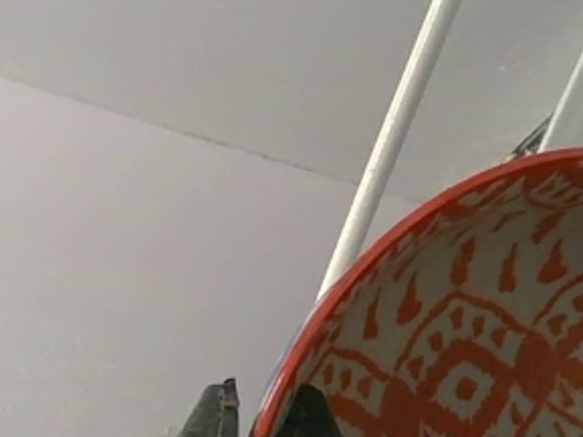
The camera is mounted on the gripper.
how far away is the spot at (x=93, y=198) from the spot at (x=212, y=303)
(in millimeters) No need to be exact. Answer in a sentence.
The spot at (x=212, y=303) and the spot at (x=93, y=198) sit about 113mm from each other.
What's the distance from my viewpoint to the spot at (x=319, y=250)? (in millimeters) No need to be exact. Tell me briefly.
From the lens, the spot at (x=319, y=250) is about 653mm away.
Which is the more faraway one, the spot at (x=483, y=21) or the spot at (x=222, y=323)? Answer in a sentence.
Of the spot at (x=483, y=21) and the spot at (x=222, y=323), the one with the larger depth is the spot at (x=222, y=323).
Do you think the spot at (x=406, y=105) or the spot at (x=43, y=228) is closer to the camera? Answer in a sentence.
Weighing the spot at (x=406, y=105) against the spot at (x=43, y=228) for camera distance, the nearer is the spot at (x=406, y=105).
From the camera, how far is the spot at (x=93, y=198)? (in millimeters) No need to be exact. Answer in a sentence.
From the viewpoint of this photo, the spot at (x=93, y=198) is 631mm away.
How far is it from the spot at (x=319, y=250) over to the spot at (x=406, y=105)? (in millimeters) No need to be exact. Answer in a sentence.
Measured in 3D, the distance from the spot at (x=319, y=250) to the spot at (x=406, y=105) is 483mm.
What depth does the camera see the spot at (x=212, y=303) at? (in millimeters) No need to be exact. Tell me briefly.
The depth of the spot at (x=212, y=303) is 621mm.
